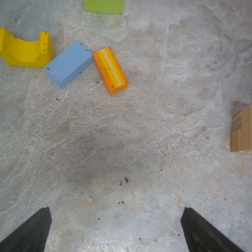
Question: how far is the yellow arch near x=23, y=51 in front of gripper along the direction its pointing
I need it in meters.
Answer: about 0.151 m

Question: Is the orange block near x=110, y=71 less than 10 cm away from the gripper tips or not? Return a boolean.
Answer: false

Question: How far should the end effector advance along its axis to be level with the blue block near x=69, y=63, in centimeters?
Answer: about 14.7 cm

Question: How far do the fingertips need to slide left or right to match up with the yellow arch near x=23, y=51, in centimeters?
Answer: 11.9 cm left

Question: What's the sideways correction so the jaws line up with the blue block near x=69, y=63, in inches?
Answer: 2.4 in left

